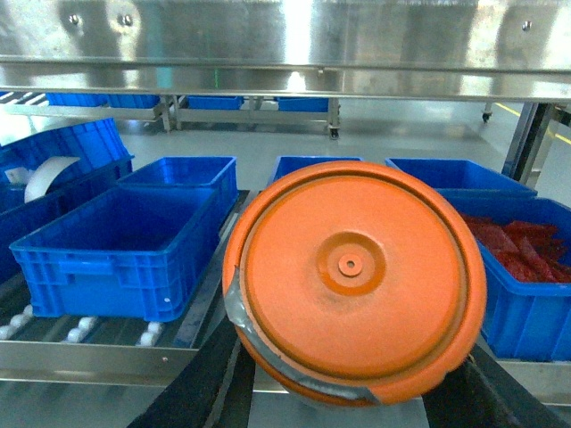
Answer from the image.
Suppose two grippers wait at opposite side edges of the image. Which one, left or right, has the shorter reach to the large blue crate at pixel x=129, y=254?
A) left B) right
A
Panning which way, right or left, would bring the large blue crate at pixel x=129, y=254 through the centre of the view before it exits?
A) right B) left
B
